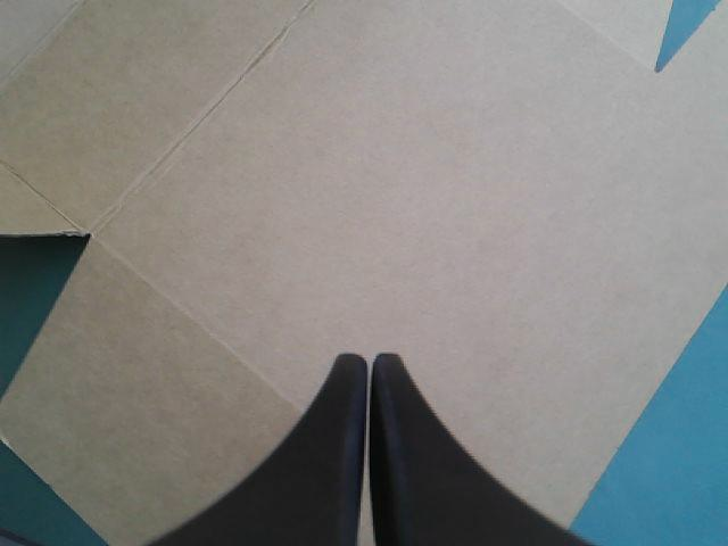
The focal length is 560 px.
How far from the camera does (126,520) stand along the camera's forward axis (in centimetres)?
25.9

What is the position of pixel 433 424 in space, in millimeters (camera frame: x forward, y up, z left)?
(90, -28, -11)

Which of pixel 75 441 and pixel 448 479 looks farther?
pixel 75 441

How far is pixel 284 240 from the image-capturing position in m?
0.315

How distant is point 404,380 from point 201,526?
48 mm

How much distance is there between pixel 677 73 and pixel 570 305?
0.194 m

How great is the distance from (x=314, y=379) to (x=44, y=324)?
0.454 ft

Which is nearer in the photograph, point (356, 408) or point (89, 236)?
point (356, 408)

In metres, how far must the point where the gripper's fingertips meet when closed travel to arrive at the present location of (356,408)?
0.028

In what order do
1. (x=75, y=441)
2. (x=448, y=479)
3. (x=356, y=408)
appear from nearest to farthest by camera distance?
1. (x=448, y=479)
2. (x=356, y=408)
3. (x=75, y=441)

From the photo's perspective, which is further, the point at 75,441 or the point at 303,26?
the point at 303,26

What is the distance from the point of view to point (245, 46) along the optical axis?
35.8cm

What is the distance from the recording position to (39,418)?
0.270 m

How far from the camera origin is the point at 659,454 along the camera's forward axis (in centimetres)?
29.6

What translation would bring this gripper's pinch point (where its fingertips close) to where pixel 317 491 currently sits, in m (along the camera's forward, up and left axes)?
(-0.052, 0.002, 0.007)

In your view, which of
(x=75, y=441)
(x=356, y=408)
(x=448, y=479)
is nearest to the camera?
(x=448, y=479)

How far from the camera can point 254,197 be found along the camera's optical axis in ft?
1.057

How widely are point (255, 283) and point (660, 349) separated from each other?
0.228 meters

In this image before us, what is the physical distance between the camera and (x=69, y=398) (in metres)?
0.275

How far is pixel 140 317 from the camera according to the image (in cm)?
29.1

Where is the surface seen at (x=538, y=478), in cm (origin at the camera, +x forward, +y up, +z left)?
(28.5, -11.7, -8.8)

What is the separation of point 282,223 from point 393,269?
68 millimetres

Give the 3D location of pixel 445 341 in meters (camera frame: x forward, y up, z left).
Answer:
(0.304, -0.052, -0.045)

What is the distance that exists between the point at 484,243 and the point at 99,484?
23.2cm

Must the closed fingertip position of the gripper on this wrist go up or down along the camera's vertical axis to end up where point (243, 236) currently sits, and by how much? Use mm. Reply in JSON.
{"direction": "up", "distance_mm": 38}

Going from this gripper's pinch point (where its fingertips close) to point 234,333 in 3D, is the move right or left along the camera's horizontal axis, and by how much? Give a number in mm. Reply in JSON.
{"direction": "left", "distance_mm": 68}

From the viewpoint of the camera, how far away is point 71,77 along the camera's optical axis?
0.335 metres
